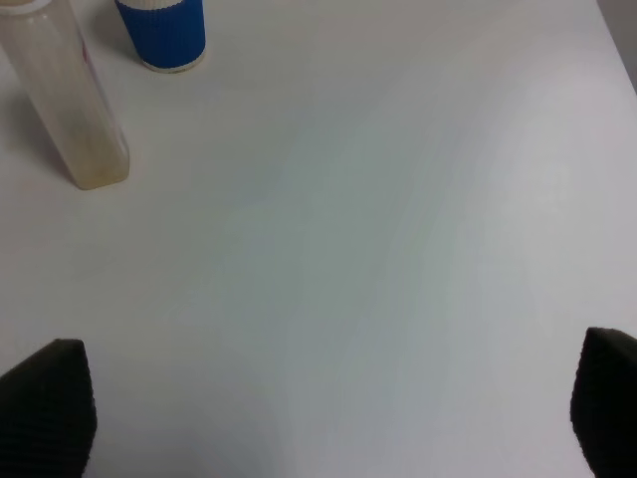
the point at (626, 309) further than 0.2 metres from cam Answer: Yes
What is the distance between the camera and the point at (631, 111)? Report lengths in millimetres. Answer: 485 millimetres
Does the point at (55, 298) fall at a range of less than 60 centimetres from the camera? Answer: Yes
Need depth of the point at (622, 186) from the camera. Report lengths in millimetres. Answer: 436 millimetres
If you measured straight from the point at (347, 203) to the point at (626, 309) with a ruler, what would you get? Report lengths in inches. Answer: 7.5 inches
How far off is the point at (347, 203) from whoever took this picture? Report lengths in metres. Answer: 0.426 metres
